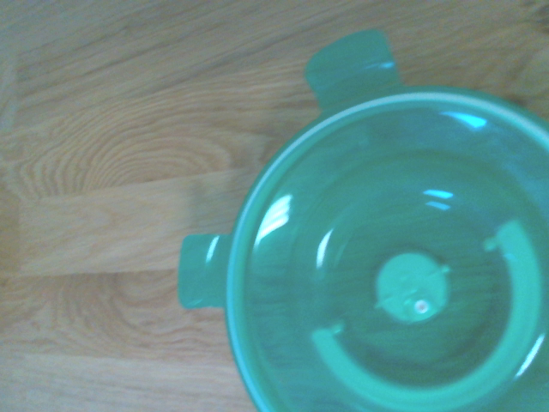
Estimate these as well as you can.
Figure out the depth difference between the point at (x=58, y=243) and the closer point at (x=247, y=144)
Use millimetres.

around 67 mm

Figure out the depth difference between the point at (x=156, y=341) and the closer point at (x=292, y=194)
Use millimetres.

around 61 mm

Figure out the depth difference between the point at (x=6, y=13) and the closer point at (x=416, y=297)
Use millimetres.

around 145 mm

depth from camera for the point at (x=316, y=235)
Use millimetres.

around 239 mm

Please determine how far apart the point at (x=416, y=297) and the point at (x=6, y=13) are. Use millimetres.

around 335 mm

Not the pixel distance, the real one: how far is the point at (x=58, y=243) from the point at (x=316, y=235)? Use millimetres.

around 185 mm

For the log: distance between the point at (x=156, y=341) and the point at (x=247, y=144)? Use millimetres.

around 123 mm

